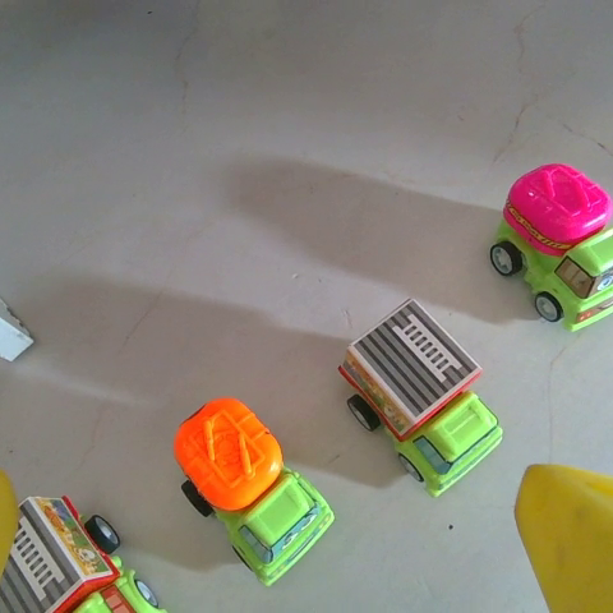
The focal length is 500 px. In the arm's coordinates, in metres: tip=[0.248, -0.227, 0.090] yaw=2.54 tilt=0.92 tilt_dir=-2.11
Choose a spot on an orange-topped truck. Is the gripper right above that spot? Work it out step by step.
Orange-topped truck: pixel (273, 514)
Where the gripper would land: (278, 513)
Gap right in the image ≈ -0.001 m
Gap up in the image ≈ -0.001 m
Image right, in the arm's axes = (cos(yaw), sin(yaw)) = (cos(2.54), sin(2.54)) = (-0.824, 0.566)
Image up, in the arm's axes = (-sin(yaw), cos(yaw)) = (-0.566, -0.824)
Move = gap right × image right + gap up × image up = -0.001 × (-0.824, 0.566) + (-0.001) × (-0.566, -0.824) = (0.001, 0.000) m
Goal = tip + move = (0.248, -0.227) + (0.001, 0.000) = (0.249, -0.227) m
Length of the move = √(0.001² + 0.000²) = 0.001 m
Lined up (within 0.02 m)? 0.001 < 0.02, so yes
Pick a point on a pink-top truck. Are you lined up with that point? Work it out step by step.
Pink-top truck: pixel (577, 261)
Where the gripper would land: (278, 513)
Gap right in the image ≈ 0.097 m
Gap up in the image ≈ 0.073 m
Image right, in the arm's axes = (cos(yaw), sin(yaw)) = (cos(2.54), sin(2.54)) = (-0.824, 0.566)
Image up, in the arm's axes = (-sin(yaw), cos(yaw)) = (-0.566, -0.824)
Move = gap right × image right + gap up × image up = 0.097 × (-0.824, 0.566) + 0.073 × (-0.566, -0.824) = (-0.121, -0.005) m
Goal = tip + move = (0.248, -0.227) + (-0.121, -0.005) = (0.127, -0.232) m
Length of the move = √((-0.121)² + (-0.005)²) = 0.121 m
Lined up (within 0.02 m)? 0.121 ≥ 0.02, so no
